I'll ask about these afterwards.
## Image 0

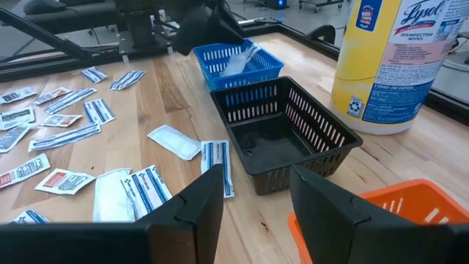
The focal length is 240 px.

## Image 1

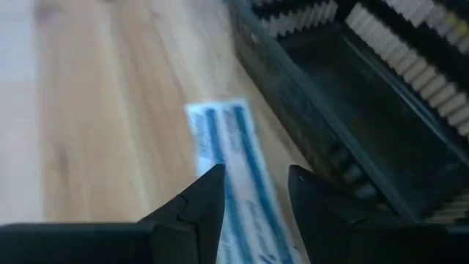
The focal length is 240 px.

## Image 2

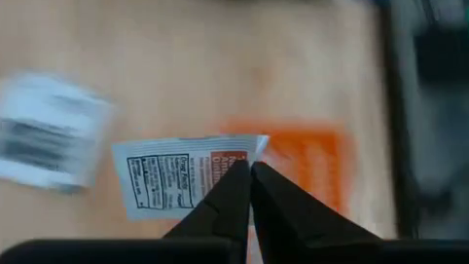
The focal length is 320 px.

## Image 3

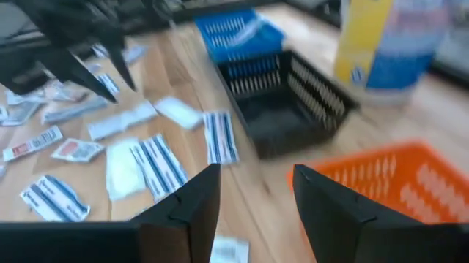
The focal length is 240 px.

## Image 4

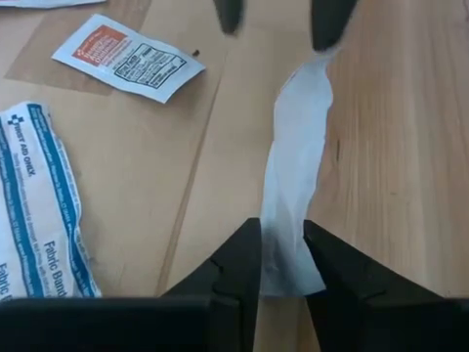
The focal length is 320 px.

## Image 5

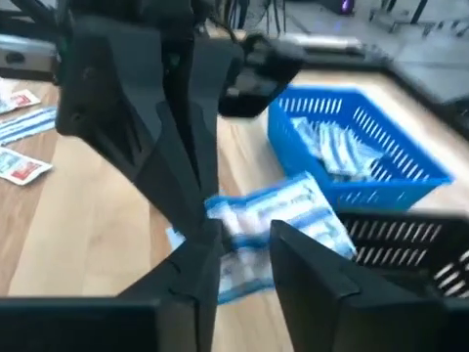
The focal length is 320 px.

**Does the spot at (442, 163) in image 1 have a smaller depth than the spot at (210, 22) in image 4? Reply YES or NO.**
YES

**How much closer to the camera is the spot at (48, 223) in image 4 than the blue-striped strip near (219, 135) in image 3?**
0.174 m

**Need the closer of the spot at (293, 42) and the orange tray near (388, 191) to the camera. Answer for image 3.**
The orange tray near (388, 191)

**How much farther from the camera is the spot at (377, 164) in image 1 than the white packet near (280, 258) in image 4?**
0.025 m

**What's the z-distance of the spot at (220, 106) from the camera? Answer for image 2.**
0.231 m

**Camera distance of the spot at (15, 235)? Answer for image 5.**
0.215 m

